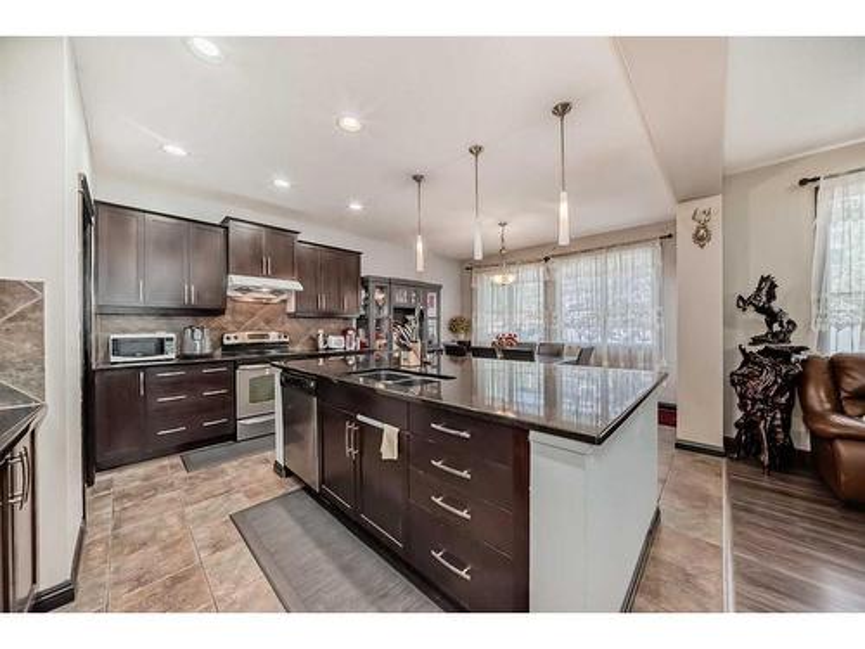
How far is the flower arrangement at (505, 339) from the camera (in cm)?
427.7
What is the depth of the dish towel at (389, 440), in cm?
158.8
